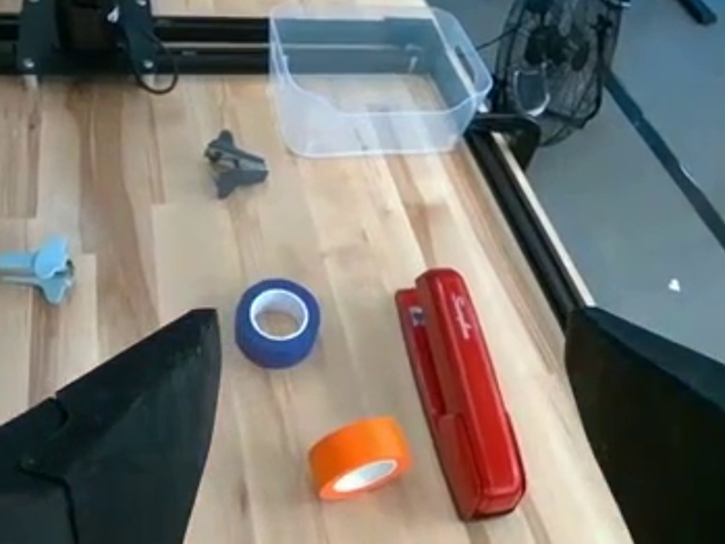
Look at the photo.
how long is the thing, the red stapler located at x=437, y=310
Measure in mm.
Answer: 170
